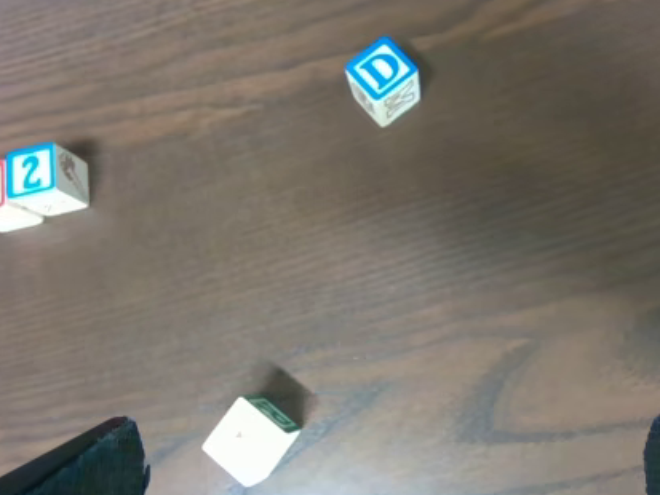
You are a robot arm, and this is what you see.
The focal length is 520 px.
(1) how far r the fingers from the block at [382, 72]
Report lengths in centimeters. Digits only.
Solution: 23.1
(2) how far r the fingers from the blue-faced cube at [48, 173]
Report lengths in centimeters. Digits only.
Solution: 28.2
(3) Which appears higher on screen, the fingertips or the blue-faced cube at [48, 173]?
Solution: the blue-faced cube at [48, 173]
